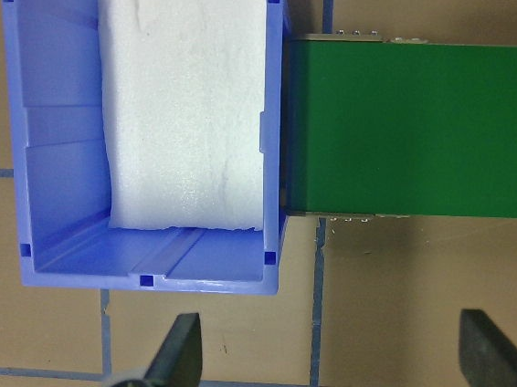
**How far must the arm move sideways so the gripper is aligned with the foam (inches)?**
4.6 to the left

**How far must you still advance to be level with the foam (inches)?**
10.0

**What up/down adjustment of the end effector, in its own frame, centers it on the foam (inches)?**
6.6 up

